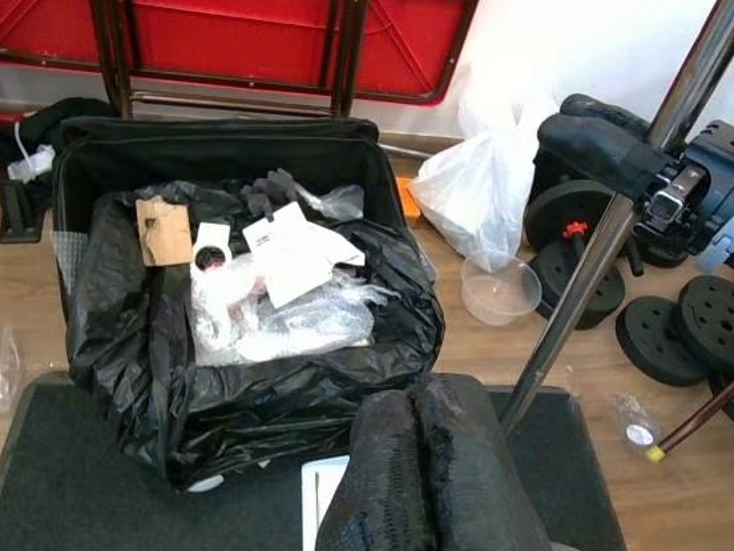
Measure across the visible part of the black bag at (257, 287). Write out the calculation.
Physical size: about 46.9 cm
Edge pixels: (65, 311), (421, 268)
Size in pixels = sqrt((421 - 65)^2 + (311 - 268)^2) = 359 px
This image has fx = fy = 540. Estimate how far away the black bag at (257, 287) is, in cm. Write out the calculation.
Depth = focal length * physical size / size in pixels = 540 * 46.9 / 359 = 70.5 cm
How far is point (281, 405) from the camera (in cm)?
71.0
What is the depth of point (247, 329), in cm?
74.7
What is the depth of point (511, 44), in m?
1.12
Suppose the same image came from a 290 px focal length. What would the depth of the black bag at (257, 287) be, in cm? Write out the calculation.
Depth = focal length * physical size / size in pixels = 290 * 46.9 / 359 = 37.9 cm
